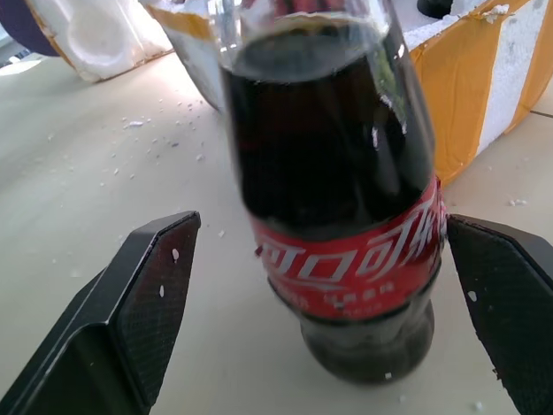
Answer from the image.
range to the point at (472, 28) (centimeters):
13.0
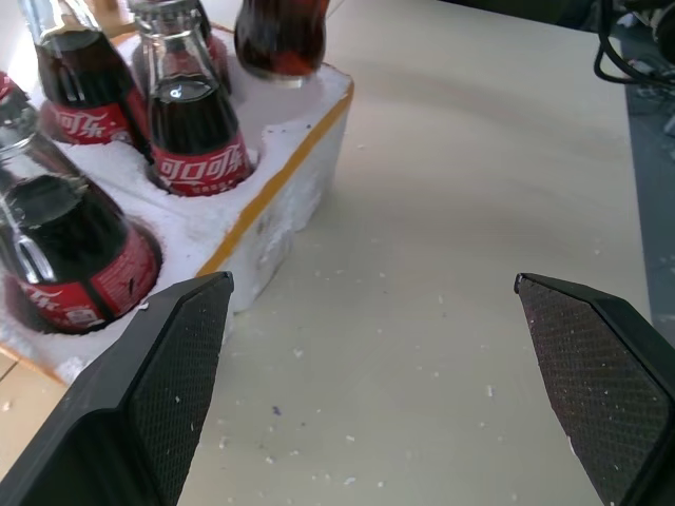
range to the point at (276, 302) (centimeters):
29.5
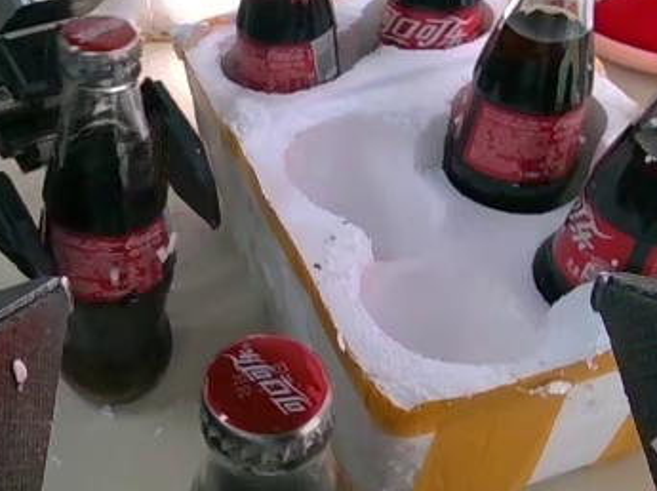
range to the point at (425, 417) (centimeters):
23.6
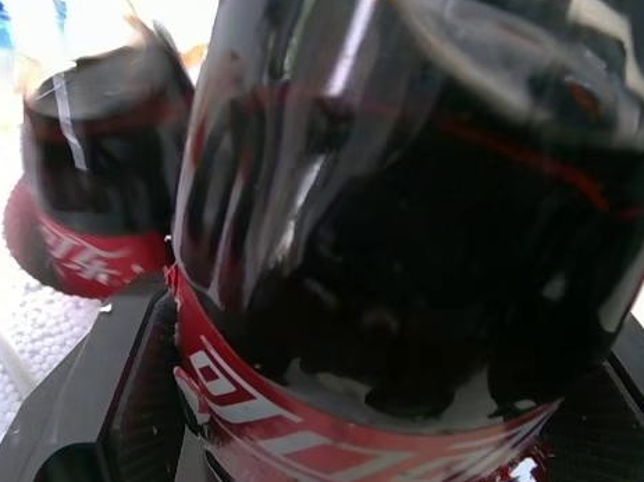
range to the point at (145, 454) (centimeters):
6.5
